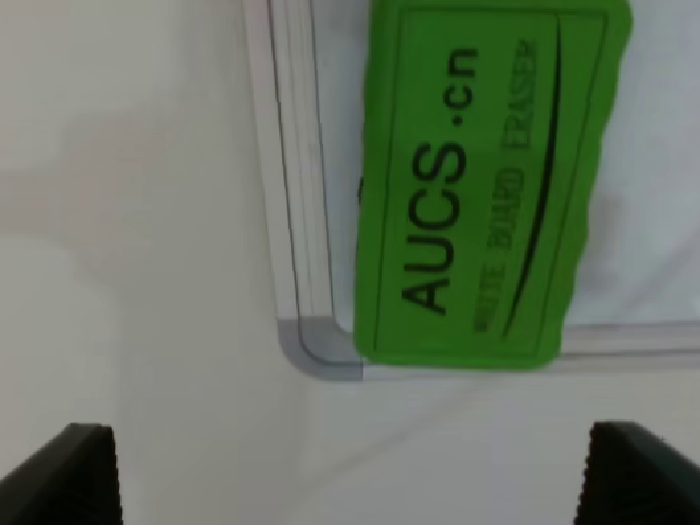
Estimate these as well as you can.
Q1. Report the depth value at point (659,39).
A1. Approx. 8.2 in

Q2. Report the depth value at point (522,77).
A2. Approx. 7.7 in

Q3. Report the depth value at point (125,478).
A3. Approx. 12.2 in

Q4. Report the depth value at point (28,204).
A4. Approx. 9.8 in

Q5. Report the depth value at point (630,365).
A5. Approx. 10.5 in

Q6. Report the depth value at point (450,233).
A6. Approx. 8.5 in

